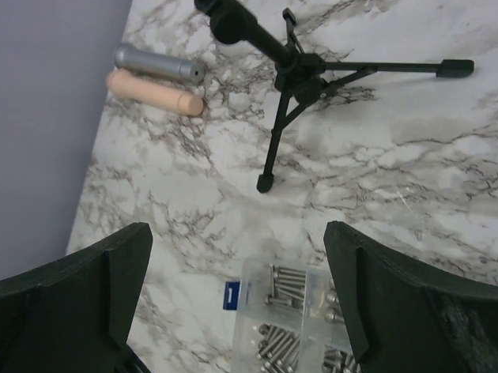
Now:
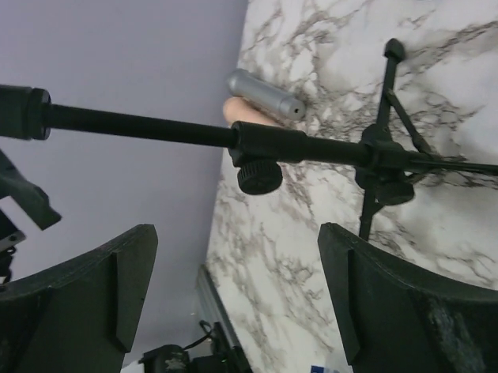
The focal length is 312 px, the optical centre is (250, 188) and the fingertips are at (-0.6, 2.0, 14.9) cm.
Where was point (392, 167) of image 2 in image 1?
[309, 65]
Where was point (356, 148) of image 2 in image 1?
[284, 46]
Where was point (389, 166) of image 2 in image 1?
[306, 64]
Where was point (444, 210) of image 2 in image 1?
[331, 124]
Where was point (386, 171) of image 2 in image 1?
[301, 73]
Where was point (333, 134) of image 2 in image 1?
[233, 89]
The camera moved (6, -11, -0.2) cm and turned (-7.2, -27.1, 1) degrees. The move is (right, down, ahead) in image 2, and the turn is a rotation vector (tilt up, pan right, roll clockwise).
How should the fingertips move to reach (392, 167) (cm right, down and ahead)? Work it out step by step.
Match in image 1: (309, 65)
Lens distortion: small
Without the rotation = (309, 65) rotated by (7.2, 27.1, -1) degrees = (501, -25)
Disparity in y = -25 − 167 = -192 px
Pixels from centre = -25 − 188 = -213 px
Depth = (focal length × move down − pixels from centre × move ahead) ÷ disparity = (312 × (-11) − (-213) × (-0.2)) ÷ (-192) = (-3432 − 42.6) ÷ (-192) = -3474.6 ÷ (-192) = 18.1 cm
Right of the camera = (x − centre x) × depth ÷ focal length = (392 − 250) × 18.1 ÷ 312 = 8.2 cm
Down from the camera = (y − centre y) × depth ÷ focal length = (167 − 188) × 18.1 ÷ 312 = -1.2 cm
Offset = (right, down, depth) − fingertips = (8.2, -1.2, 18.1) − (-0.6, 2.0, 14.9) = (8.8, -3.2, 3.2) cm
Is that point where the fingertips would close? no
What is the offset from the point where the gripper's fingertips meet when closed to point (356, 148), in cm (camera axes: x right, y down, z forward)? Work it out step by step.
Match in image 1: (284, 46)
Lens distortion: small
Without the rotation = (284, 46) rotated by (7.2, 27.1, -1) degrees = (462, -42)
Disparity in y = -42 − 148 = -190 px
Pixels from centre = -42 − 188 = -230 px
Depth = (focal length × move down − pixels from centre × move ahead) ÷ disparity = (312 × (-11) − (-230) × (-0.2)) ÷ (-190) = (-3432 − 46) ÷ (-190) = -3478 ÷ (-190) = 18.3 cm
Right of the camera = (x − centre x) × depth ÷ focal length = (356 − 250) × 18.3 ÷ 312 = 6.2 cm
Down from the camera = (y − centre y) × depth ÷ focal length = (148 − 188) × 18.3 ÷ 312 = -2.3 cm
Offset = (right, down, depth) − fingertips = (6.2, -2.3, 18.3) − (-0.6, 2.0, 14.9) = (6.8, -4.3, 3.4) cm
Is that point where the fingertips would close? no
